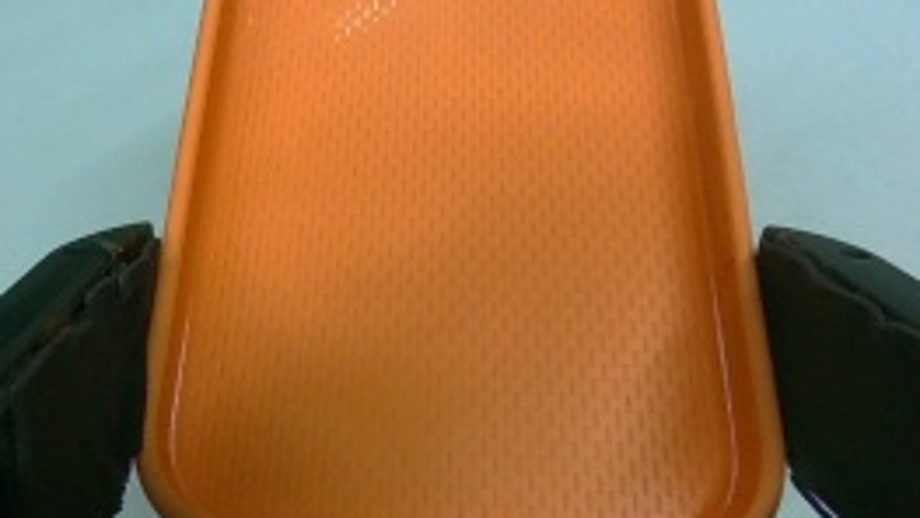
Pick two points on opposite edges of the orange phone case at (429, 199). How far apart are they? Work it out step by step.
Physical size ≈ 6.6 cm
Edges: (173, 199), (743, 199)
Size in pixels = 743 − 173 = 570 px
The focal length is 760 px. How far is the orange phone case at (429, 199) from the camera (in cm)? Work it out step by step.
Distance = focal length × physical size / size in pixels = 760 × 6.6 / 570 = 8.8 cm
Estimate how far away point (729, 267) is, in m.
0.09
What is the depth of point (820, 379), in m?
0.07
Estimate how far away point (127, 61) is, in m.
0.27
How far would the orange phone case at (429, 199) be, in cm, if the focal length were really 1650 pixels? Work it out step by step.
Distance = focal length × physical size / size in pixels = 1650 × 6.6 / 570 = 19.1 cm
